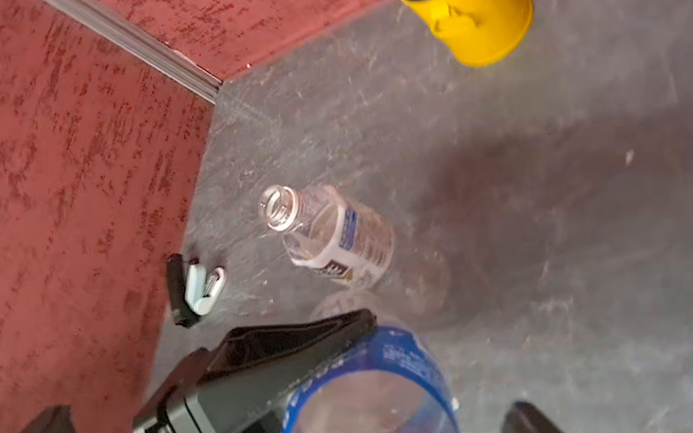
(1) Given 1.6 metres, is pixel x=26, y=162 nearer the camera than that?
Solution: Yes
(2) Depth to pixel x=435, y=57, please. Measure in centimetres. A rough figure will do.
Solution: 59 centimetres
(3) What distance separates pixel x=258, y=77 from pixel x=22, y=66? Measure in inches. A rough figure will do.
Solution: 15 inches
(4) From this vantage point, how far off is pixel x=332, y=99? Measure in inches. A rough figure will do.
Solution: 27 inches
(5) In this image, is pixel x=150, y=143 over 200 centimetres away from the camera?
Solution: No
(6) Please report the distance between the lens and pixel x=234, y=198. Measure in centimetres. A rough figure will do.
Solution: 76 centimetres
